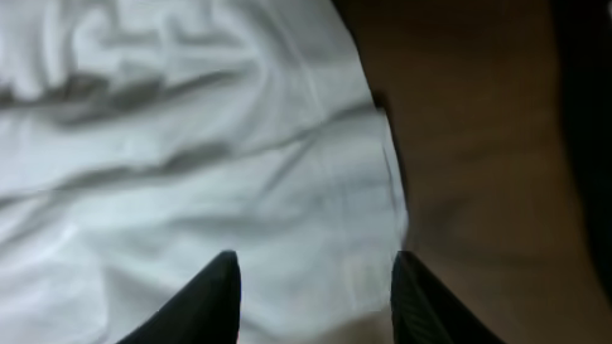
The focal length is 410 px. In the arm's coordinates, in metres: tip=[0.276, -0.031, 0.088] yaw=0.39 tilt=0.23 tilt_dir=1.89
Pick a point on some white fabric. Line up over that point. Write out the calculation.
White fabric: at (153, 134)
Spot straight below the gripper: (314, 165)
Gap right in the picture ≈ -0.074 m
Gap up in the picture ≈ 0.015 m
Picture right, in the arm's axes = (cos(yaw), sin(yaw)) = (cos(0.39), sin(0.39)) = (0.925, 0.380)
Picture up, in the arm's axes = (-sin(yaw), cos(yaw)) = (-0.380, 0.925)
Move = gap right × picture right + gap up × picture up = -0.074 × (0.925, 0.380) + 0.015 × (-0.380, 0.925) = (-0.074, -0.014) m
Goal = tip + move = (0.276, -0.031) + (-0.074, -0.014) = (0.202, -0.045) m
Length of the move = √((-0.074)² + (-0.014)²) = 0.075 m
Lined up to begin with (within 0.02 m)? 0.075 ≥ 0.02, so no
